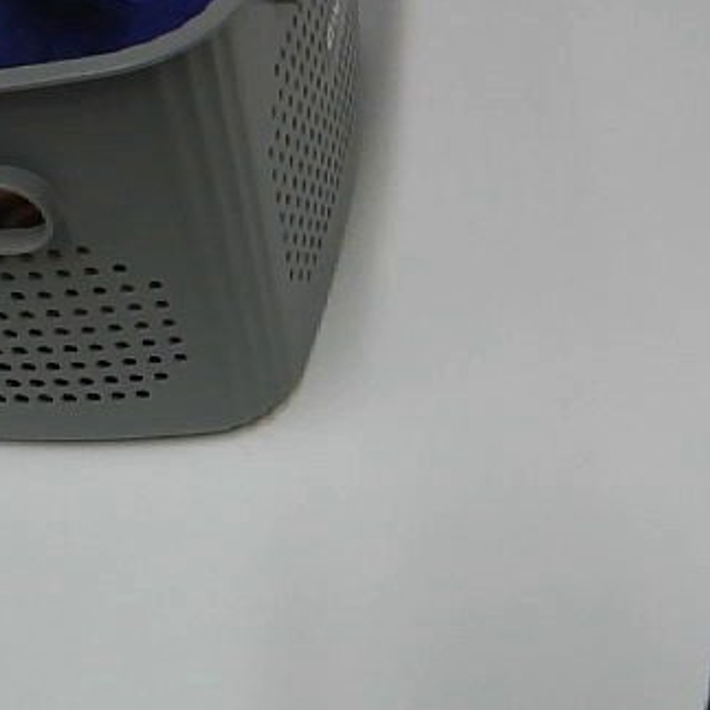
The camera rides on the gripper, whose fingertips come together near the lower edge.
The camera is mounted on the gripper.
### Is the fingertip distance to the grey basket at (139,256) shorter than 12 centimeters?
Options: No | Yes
No

